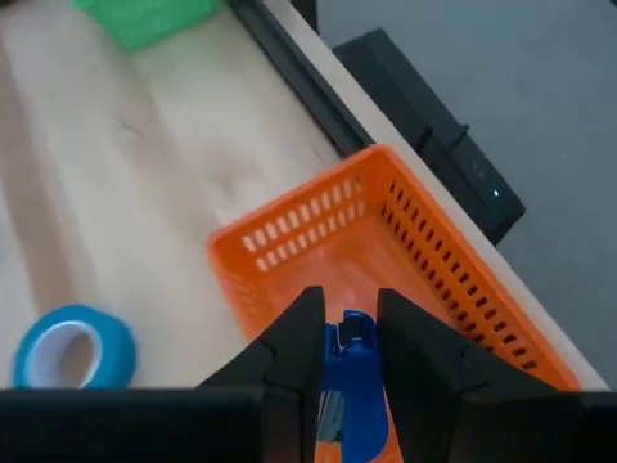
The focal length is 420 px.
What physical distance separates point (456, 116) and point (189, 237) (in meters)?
1.208

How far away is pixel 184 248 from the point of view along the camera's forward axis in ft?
0.912

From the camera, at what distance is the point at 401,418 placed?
3.33 inches

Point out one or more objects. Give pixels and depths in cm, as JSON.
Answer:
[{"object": "small blue stapler", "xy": [350, 367], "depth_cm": 9.9}]

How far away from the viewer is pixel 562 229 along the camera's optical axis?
1.121 m

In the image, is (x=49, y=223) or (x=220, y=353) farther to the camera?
(x=49, y=223)

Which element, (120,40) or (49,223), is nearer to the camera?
(49,223)

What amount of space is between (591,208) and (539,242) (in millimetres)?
185

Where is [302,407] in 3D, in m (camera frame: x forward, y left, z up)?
(0.064, 0.001, -0.027)

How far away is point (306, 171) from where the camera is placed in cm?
29.1

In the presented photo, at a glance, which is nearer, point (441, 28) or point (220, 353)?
point (220, 353)

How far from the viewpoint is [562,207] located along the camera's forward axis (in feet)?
3.759

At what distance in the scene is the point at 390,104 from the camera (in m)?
0.692

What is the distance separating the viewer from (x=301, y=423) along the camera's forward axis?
0.207ft

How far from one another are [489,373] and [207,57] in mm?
342

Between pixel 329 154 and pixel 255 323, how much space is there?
13.9 centimetres

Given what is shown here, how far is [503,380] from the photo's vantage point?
61mm

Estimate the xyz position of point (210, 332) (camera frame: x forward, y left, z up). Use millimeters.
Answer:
(255, 60, -62)
